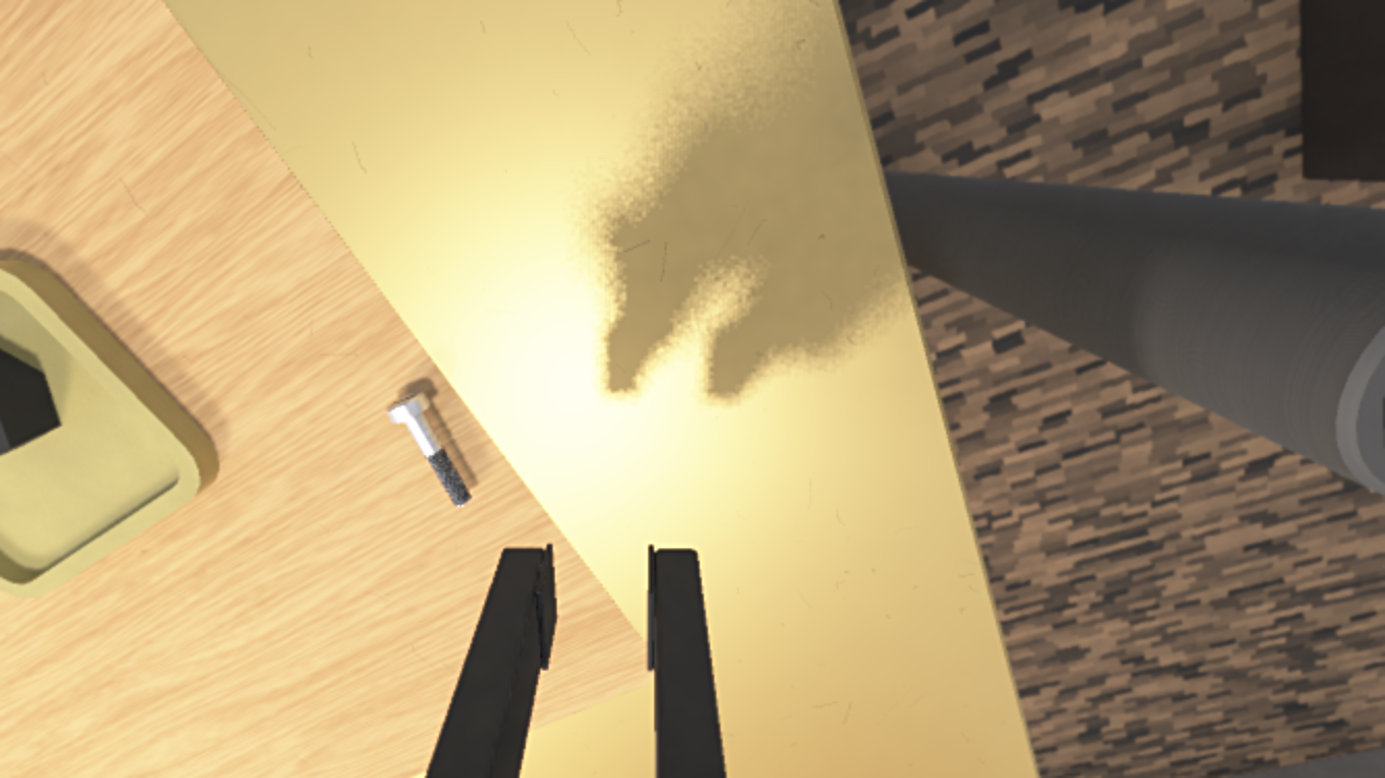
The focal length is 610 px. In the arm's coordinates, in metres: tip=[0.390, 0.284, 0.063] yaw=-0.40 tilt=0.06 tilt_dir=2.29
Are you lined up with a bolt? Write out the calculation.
Bolt: pixel (429, 443)
Going straight down, the gripper lands at: (627, 439)
Offset right in the image ≈ -0.072 m
Offset up in the image ≈ 0.002 m
Image right, in the arm's axes = (cos(yaw), sin(yaw)) = (cos(-0.40), sin(-0.40)) = (0.921, -0.389)
Image up, in the arm's axes = (-sin(yaw), cos(yaw)) = (0.389, 0.921)
Move = offset right × image right + offset up × image up = -0.072 × (0.921, -0.389) + 0.002 × (0.389, 0.921) = (-0.066, 0.030) m
New position = tip + move = (0.390, 0.284) + (-0.066, 0.030) = (0.324, 0.314) m
Distance to move = √((-0.066)² + 0.030²) = 0.072 m
Lined up (within 0.02 m)? 0.072 ≥ 0.02, so no
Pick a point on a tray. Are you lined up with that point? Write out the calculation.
Tray: pixel (65, 472)
Going straight down, the gripper lands at: (627, 439)
Offset right in the image ≈ -0.232 m
Offset up in the image ≈ -0.021 m
Image right, in the arm's axes = (cos(yaw), sin(yaw)) = (cos(-0.40), sin(-0.40)) = (0.921, -0.389)
Image up, in the arm's axes = (-sin(yaw), cos(yaw)) = (0.389, 0.921)
Move = offset right × image right + offset up × image up = -0.232 × (0.921, -0.389) + (-0.021) × (0.389, 0.921) = (-0.222, 0.071) m
New position = tip + move = (0.390, 0.284) + (-0.222, 0.071) = (0.168, 0.355) m
Distance to move = √((-0.222)² + 0.071²) = 0.233 m
Lined up (within 0.02 m)? 0.233 ≥ 0.02, so no
